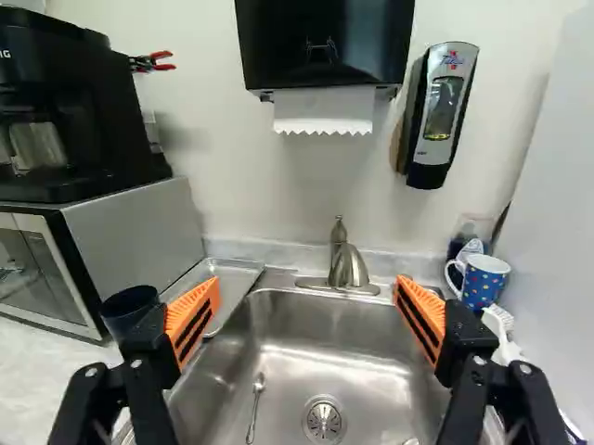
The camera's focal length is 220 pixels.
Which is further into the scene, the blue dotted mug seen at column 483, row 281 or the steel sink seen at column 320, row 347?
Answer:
steel sink
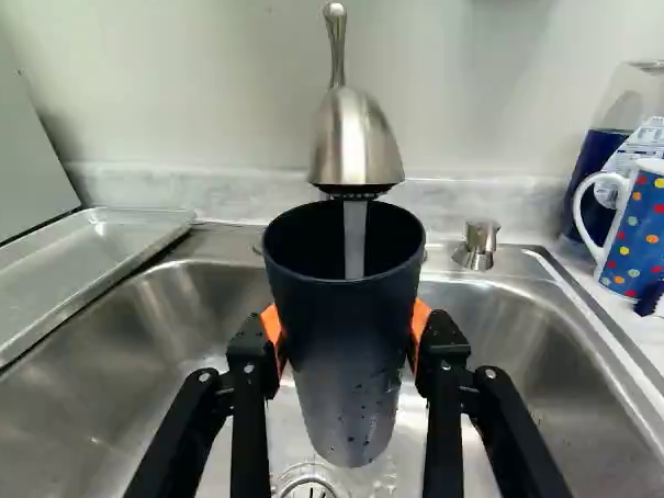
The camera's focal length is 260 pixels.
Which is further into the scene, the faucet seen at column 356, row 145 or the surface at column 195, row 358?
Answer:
surface at column 195, row 358
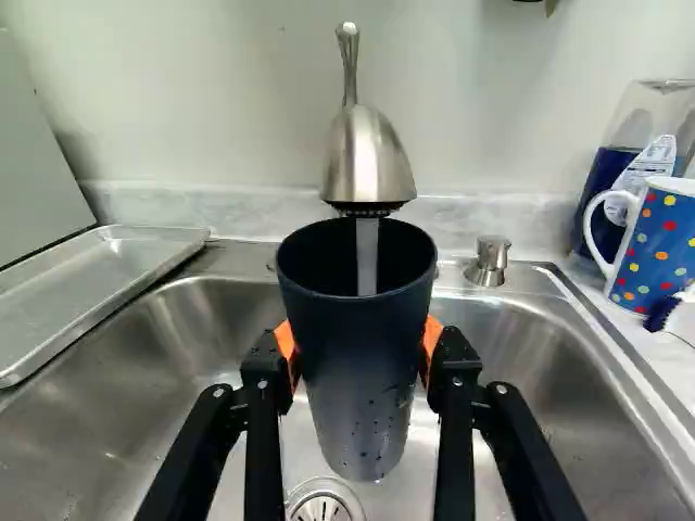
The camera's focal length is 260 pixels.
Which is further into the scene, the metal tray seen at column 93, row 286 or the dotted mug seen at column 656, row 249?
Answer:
metal tray
